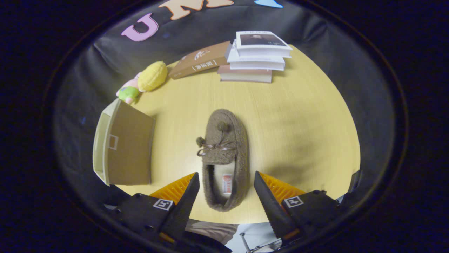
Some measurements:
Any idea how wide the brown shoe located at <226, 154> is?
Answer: 88 mm
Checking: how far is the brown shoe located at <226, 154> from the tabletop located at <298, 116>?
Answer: 205 mm
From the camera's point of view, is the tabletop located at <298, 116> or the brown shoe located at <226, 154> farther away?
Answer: the tabletop
